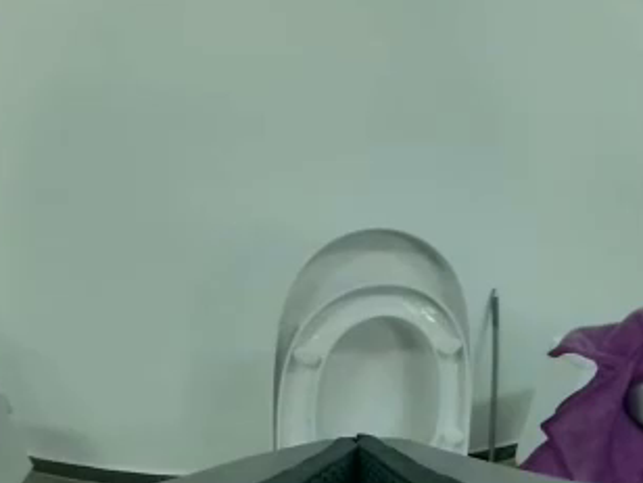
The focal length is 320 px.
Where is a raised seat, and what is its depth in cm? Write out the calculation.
Pixel: (376, 354)
Endpoints: (276, 336), (466, 343)
Size in pixels = √((466 − 276)² + (343 − 336)²) = 190 px
True size ≈ 34.7 cm
Distance = focal length × true size / size in pixels = 320 × 34.7 / 190 = 58.4 cm
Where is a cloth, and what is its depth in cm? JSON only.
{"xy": [618, 396], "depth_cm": 13.9}
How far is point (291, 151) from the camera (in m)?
0.776
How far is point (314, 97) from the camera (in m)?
0.744
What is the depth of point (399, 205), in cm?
85.7
